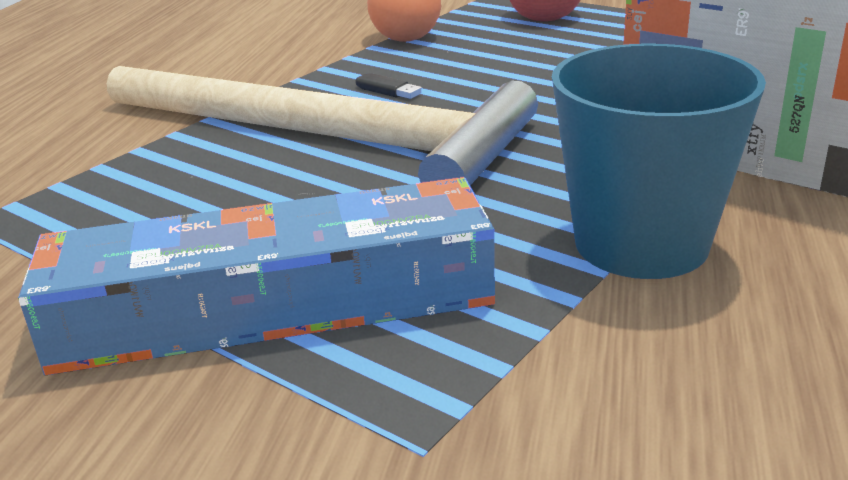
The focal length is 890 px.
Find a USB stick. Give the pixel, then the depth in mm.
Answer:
(387,86), 586 mm

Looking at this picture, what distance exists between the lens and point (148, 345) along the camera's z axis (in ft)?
1.145

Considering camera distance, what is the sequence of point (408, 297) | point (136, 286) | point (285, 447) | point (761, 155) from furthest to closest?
point (761, 155) > point (408, 297) > point (136, 286) > point (285, 447)

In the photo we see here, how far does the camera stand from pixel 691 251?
38.0 cm

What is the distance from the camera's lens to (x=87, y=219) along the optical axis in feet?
1.505

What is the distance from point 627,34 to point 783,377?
22.0 centimetres

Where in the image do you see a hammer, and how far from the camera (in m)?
(344, 116), 0.514 m

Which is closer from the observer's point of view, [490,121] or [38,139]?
[490,121]

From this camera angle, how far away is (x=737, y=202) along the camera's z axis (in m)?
0.443

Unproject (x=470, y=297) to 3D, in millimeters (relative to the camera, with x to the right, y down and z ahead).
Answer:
(19, 24, 369)

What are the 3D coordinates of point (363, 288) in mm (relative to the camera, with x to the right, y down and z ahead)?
(-24, 19, 356)

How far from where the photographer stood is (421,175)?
0.455 metres

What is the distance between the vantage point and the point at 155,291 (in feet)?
1.108

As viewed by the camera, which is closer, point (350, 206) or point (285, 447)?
point (285, 447)

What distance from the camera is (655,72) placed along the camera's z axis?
0.408 m

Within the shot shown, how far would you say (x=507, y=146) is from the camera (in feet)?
1.680

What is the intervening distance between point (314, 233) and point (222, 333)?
0.177ft

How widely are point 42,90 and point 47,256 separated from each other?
1.080 ft

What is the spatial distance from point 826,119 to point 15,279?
393 mm
